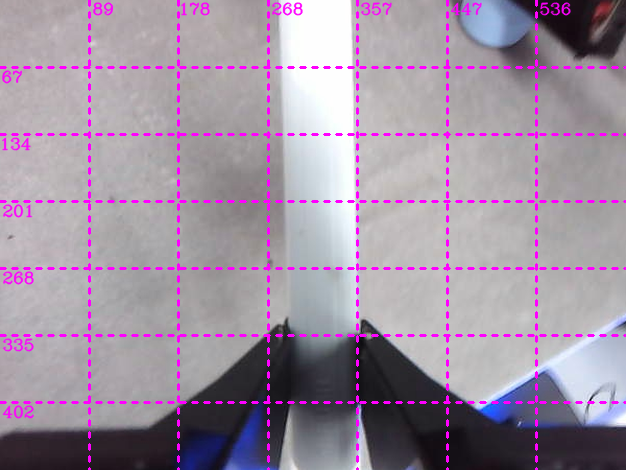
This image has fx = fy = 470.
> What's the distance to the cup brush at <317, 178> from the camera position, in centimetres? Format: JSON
{"answer_cm": 11.2}
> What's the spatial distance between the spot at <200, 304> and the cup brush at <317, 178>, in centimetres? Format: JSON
{"answer_cm": 23.6}
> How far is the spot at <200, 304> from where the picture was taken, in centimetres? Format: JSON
{"answer_cm": 32.7}
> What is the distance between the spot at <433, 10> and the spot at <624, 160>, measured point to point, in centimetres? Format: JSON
{"answer_cm": 19.6}
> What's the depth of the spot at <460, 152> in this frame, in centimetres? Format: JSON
{"answer_cm": 36.2}
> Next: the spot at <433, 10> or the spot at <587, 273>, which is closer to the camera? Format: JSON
{"answer": "spot at <587, 273>"}
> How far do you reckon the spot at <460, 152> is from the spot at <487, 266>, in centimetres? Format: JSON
{"answer_cm": 9.0}
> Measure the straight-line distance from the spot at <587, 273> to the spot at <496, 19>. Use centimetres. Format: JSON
{"answer_cm": 20.4}
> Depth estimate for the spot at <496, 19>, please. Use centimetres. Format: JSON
{"answer_cm": 36.6}
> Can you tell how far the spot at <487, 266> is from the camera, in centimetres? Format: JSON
{"answer_cm": 33.7}
